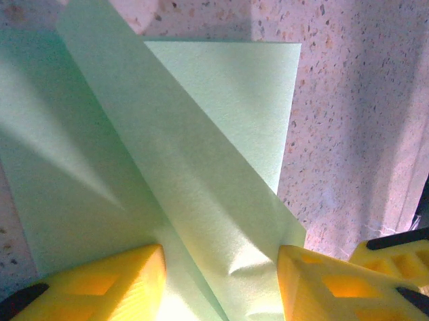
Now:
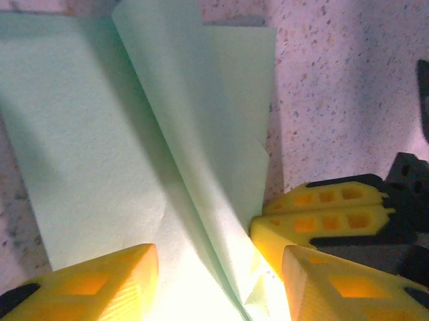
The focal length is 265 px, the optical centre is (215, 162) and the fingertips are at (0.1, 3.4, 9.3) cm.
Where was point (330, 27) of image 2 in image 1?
[329, 28]
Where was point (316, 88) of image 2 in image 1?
[314, 94]
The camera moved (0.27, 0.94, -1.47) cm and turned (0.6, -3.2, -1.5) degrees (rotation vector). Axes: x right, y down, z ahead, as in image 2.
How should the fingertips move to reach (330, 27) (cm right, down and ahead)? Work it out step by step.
In image 1: (329, 28)
Lens distortion: small
With the camera's turn undone = (329, 28) rotated by (-0.6, 3.2, 1.5) degrees = (350, 31)
Shift in x = 350 - 330 = 20 px
Pixels from centre = 350 - 215 = 135 px
Depth = (focal length * move right - pixels from centre * move ahead) / shift = (265 * 0.27 - 135 * (-1.47)) / 20 = (71.55 - (-198.45)) / 20 = 270 / 20 = 13.5 cm
Right of the camera = (x - centre x) * depth / focal length = (330 - 215) * 13.5 / 265 = 5.9 cm
Down from the camera = (y - centre y) * depth / focal length = (27 - 162) * 13.5 / 265 = -6.9 cm
From the fingertips = (right, down, depth) - fingertips = (5.9, -6.9, 13.5) - (0.1, 3.4, 9.3) = (5.8, -10.3, 4.2) cm
Would closing now pinch that exact spot? no
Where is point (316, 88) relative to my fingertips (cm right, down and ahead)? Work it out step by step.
In image 1: (314, 94)
Lens distortion: small
With the camera's turn undone = (314, 94) rotated by (-0.6, 3.2, 1.5) degrees = (333, 98)
Shift in x = 333 - 316 = 17 px
Pixels from centre = 333 - 215 = 118 px
Depth = (focal length * move right - pixels from centre * move ahead) / shift = (265 * 0.27 - 118 * (-1.47)) / 17 = (71.55 - (-173.46)) / 17 = 245.01 / 17 = 14.4 cm
Right of the camera = (x - centre x) * depth / focal length = (316 - 215) * 14.4 / 265 = 5.5 cm
Down from the camera = (y - centre y) * depth / focal length = (88 - 162) * 14.4 / 265 = -4.0 cm
From the fingertips = (right, down, depth) - fingertips = (5.5, -4.0, 14.4) - (0.1, 3.4, 9.3) = (5.4, -7.4, 5.1) cm
Would closing now pinch that exact spot? no
